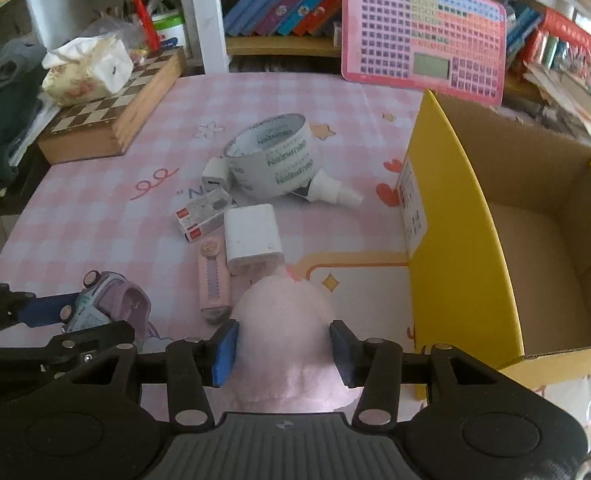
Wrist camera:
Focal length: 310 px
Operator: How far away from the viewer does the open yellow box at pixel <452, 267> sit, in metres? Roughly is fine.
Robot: 0.18 metres
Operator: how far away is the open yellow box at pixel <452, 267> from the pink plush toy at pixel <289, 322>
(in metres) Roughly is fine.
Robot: 0.11 metres
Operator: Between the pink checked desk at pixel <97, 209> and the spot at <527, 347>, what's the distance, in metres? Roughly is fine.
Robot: 0.46 metres
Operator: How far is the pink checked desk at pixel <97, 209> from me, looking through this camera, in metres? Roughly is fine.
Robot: 0.30 metres
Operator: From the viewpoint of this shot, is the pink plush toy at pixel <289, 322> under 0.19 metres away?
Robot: Yes
